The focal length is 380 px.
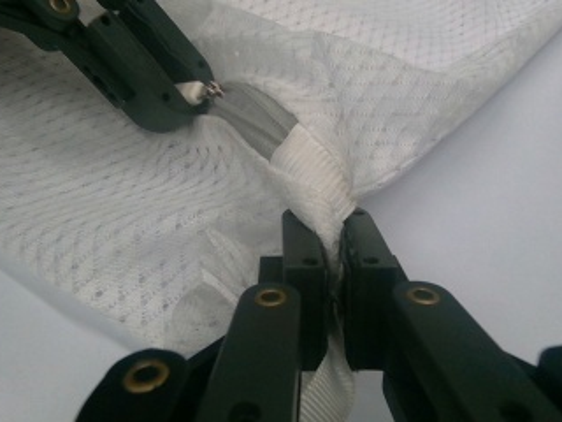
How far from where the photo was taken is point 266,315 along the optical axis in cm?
6.4

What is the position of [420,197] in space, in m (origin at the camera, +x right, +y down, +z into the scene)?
(0.060, -0.006, 0.162)

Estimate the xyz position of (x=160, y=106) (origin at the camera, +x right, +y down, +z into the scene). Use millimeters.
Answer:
(-39, -34, 126)

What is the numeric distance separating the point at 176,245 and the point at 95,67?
6.1 cm

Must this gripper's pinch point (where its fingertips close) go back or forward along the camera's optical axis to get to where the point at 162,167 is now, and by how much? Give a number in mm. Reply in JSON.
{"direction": "forward", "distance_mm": 32}

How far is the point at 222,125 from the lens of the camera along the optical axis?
14.6cm

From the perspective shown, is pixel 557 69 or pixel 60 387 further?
pixel 557 69

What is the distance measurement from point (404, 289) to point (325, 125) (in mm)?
68

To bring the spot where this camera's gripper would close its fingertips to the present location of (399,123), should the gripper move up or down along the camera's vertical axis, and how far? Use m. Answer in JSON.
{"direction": "up", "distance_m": 0.041}

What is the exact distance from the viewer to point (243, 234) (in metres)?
0.12

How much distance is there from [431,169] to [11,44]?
0.19 meters

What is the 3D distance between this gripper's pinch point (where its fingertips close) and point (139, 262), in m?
0.05

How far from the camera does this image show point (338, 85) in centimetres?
15.4

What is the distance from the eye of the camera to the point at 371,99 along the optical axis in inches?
6.08

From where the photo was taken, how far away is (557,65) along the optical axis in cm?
21.5

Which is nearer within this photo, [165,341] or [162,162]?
[165,341]

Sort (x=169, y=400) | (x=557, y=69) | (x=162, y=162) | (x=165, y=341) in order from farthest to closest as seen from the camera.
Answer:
(x=557, y=69), (x=162, y=162), (x=165, y=341), (x=169, y=400)

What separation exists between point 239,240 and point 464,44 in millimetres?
156

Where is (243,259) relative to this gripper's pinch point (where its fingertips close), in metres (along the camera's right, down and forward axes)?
(-0.023, 0.008, 0.004)

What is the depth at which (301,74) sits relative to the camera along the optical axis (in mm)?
149

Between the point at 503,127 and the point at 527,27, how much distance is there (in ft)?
0.21

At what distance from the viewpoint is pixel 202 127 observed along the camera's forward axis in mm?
148

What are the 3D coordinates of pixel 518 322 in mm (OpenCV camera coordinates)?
(87, 41, 137)

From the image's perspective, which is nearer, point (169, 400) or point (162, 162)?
point (169, 400)

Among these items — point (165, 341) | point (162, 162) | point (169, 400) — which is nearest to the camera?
point (169, 400)

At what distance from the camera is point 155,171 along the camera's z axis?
143 millimetres

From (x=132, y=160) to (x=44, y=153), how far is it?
0.03 m
